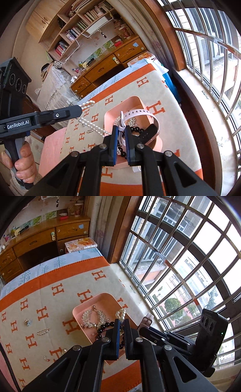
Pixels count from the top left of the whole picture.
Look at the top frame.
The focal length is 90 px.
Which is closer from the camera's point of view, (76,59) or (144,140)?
(144,140)

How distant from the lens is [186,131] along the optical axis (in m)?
0.159

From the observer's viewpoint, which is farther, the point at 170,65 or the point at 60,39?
the point at 60,39

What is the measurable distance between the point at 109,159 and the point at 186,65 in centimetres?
95.2

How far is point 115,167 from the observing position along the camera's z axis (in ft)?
0.586

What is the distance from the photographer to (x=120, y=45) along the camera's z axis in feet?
2.723

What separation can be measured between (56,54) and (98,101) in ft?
4.771

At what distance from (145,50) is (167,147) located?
973 millimetres

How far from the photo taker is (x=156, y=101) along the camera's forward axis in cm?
25.9

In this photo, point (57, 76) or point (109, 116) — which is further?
point (57, 76)

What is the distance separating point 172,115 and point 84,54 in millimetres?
1649

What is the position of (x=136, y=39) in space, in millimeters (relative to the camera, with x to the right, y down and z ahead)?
(160, -657, 768)

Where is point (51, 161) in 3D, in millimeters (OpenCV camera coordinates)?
(-890, 729, 752)

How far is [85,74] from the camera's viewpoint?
3.582 ft

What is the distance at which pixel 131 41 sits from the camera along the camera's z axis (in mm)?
786

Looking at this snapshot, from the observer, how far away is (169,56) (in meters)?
0.743

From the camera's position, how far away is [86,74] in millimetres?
1098
